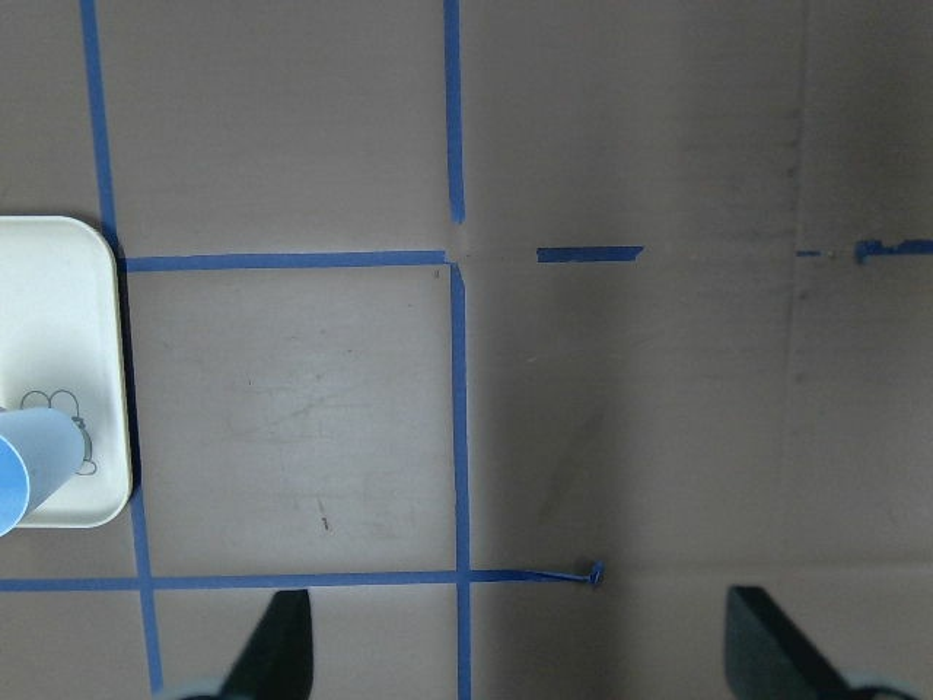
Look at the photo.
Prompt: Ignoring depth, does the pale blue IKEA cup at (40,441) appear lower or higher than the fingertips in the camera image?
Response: Higher

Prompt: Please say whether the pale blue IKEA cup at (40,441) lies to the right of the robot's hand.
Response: No

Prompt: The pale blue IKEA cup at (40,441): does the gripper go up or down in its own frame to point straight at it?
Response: Down

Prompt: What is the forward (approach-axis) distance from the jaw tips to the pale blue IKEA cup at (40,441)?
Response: About 27.1 cm

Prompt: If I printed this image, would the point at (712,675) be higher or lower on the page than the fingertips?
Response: Lower

